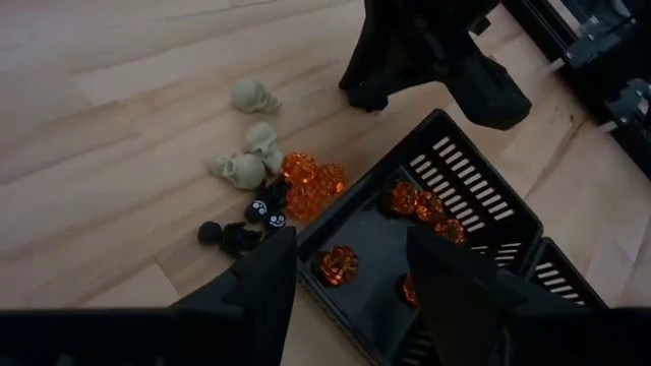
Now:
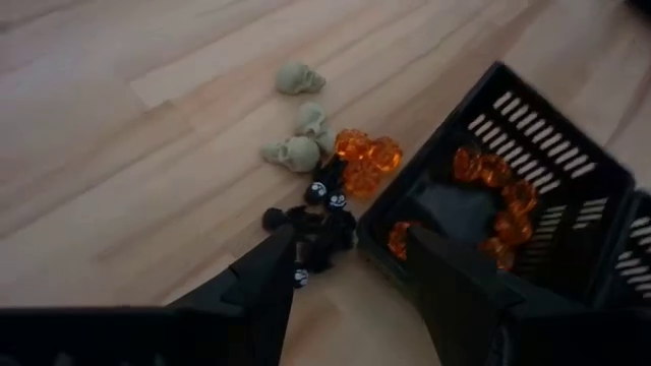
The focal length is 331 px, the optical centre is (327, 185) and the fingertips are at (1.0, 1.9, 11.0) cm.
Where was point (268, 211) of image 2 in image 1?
[205, 225]
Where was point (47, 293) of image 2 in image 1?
out of view
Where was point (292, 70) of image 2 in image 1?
[249, 89]
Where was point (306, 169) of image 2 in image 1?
[250, 186]
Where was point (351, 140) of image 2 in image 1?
[297, 164]
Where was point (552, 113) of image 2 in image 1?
[481, 162]
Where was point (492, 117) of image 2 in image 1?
[431, 158]
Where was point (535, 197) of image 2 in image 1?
[463, 235]
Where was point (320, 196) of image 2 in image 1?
[260, 215]
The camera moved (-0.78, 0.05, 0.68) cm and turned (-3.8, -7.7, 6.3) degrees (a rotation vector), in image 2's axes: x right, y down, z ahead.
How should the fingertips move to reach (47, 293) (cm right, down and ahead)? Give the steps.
Match in image 1: out of view, so can't triangulate
Estimated depth: about 15.3 cm
Right of the camera: about -13.2 cm
Down from the camera: about 5.0 cm
Offset = (right, down, depth) - fingertips = (-13.2, 5.0, 15.3) - (1.0, 1.9, 11.0) = (-14.2, 3.1, 4.3) cm
If I closed now, would that point be between the fingertips? no
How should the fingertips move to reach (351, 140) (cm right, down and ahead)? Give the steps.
Match in image 1: (297, 164)
Lens distortion: small
Without the rotation = (297, 164) rotated by (3.8, 7.7, -6.3) degrees = (338, 143)
Parallax in x = 338 - 351 = -13 px
Pixels from centre = 338 - 327 = 11 px
Depth = (focal length * move right - pixels from centre * move ahead) / parallax = (331 * (-0.78) - 11 * 0.68) / (-13) = (-258.18 - 7.48) / (-13) = -265.66 / (-13) = 20.4 cm
Right of the camera = (x - centre x) * depth / focal length = (351 - 327) * 20.4 / 331 = 1.5 cm
Down from the camera = (y - centre y) * depth / focal length = (140 - 185) * 20.4 / 331 = -2.8 cm
Offset = (right, down, depth) - fingertips = (1.5, -2.8, 20.4) - (1.0, 1.9, 11.0) = (0.5, -4.7, 9.4) cm
If I closed now, would that point be between the fingertips? no
